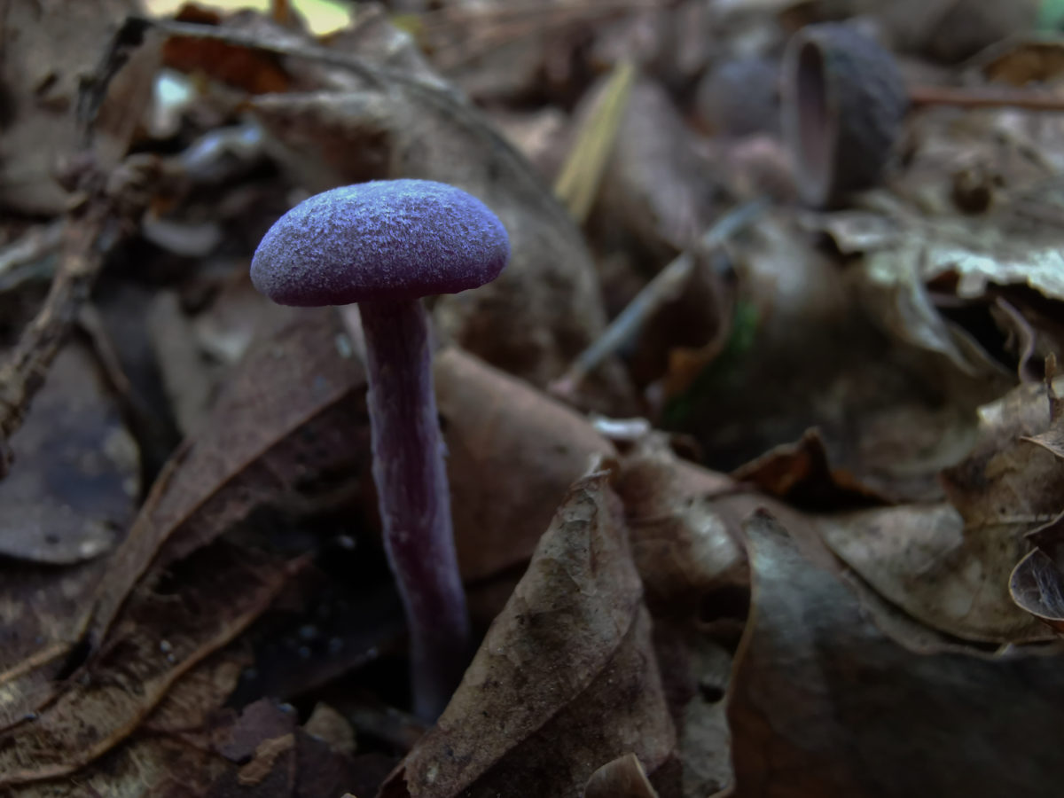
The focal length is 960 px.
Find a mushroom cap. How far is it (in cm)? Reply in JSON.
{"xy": [379, 246], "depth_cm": 7.7}
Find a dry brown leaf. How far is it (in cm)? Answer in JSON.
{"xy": [252, 448], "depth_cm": 10.0}
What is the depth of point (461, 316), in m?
0.131
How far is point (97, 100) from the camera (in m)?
0.118
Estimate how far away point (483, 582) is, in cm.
10.4
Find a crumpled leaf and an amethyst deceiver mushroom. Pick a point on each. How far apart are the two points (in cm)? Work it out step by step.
Crumpled leaf: at (474, 165), depth ≈ 13.7 cm
Amethyst deceiver mushroom: at (400, 397), depth ≈ 9.0 cm
Difference in the image plane ≈ 3.4 cm
Depth difference = 13.7 - 9.0 = 4.7 cm
Total distance = √(difference in the image plane² + depth difference²) = √(3.4² + 4.7²) = 5.8 cm
